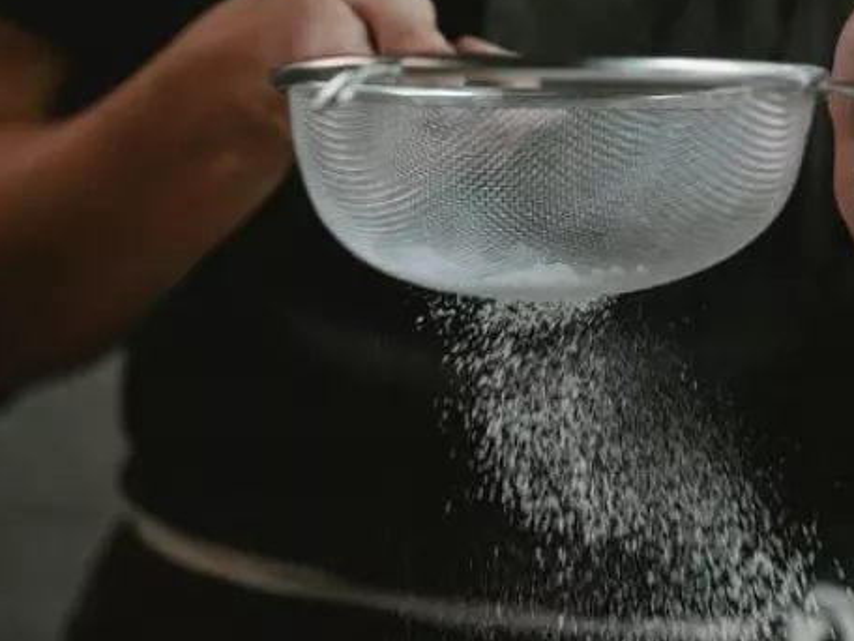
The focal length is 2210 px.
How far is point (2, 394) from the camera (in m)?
0.913
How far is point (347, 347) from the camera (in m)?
0.877
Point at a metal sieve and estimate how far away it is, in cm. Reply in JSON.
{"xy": [555, 163], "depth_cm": 80.5}
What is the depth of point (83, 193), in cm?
90.1
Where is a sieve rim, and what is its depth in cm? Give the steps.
Position in the image: (553, 77)
Endpoints: (272, 77), (826, 77)
Size in pixels = 826 - 272 = 554 px
Real size ≈ 19.6 cm
Depth = focal length × real size / size in pixels = 2210 × 19.6 / 554 = 78.2 cm
